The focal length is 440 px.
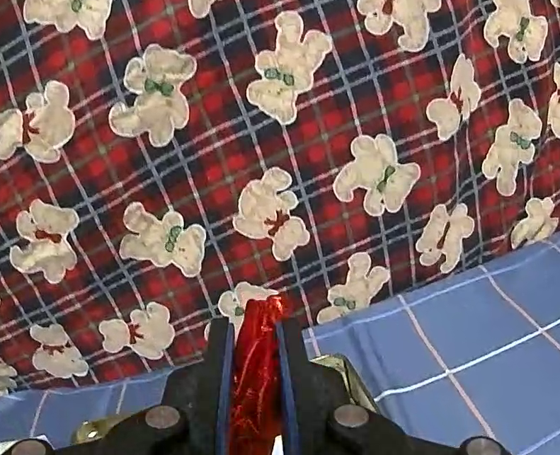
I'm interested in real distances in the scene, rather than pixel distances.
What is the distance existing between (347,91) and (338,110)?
0.017 metres

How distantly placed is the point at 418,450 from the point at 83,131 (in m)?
0.302

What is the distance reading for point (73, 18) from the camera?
26.3 centimetres

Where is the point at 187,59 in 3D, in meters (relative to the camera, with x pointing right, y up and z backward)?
(-0.066, 0.123, -0.295)

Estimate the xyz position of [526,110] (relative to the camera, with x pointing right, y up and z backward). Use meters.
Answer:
(0.235, 0.108, -0.355)

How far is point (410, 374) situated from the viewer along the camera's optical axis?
0.308 metres

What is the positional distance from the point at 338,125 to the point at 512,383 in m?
0.237

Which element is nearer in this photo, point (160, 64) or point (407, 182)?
point (160, 64)

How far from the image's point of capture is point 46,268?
32.6 centimetres

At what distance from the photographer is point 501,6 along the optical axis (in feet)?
1.052

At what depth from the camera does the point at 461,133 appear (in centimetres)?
35.0

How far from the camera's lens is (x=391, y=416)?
0.903ft

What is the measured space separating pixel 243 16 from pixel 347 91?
99 mm

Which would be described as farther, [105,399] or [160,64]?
[105,399]

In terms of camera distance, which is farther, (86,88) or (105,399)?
(105,399)

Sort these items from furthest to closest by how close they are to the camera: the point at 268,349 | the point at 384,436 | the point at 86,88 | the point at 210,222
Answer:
1. the point at 210,222
2. the point at 86,88
3. the point at 268,349
4. the point at 384,436

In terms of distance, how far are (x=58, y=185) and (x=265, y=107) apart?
0.172m

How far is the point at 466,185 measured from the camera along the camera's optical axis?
0.373 meters

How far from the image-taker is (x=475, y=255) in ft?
1.316

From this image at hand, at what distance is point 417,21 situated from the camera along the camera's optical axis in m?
0.307

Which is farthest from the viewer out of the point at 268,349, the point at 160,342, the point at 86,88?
the point at 160,342

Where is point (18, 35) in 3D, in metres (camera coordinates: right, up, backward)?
(-0.189, 0.142, -0.254)

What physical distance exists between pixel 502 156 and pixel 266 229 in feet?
0.758
